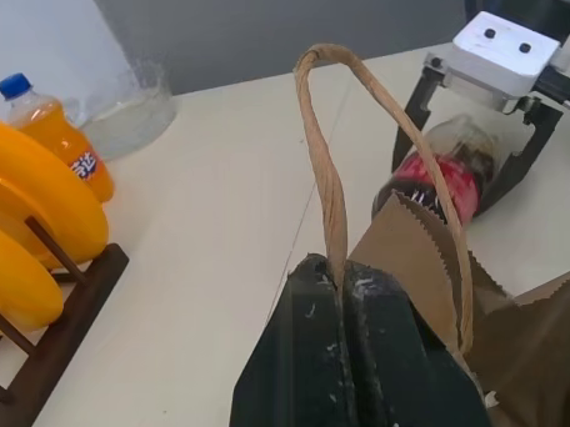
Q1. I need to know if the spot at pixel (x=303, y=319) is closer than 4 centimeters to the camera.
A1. No

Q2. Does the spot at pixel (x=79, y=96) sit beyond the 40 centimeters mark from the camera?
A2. Yes

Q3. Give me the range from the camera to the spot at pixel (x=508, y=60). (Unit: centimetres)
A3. 26.8

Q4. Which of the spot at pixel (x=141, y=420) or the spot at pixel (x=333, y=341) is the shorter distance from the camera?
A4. spot at pixel (x=333, y=341)

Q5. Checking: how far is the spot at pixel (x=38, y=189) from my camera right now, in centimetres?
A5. 36.9

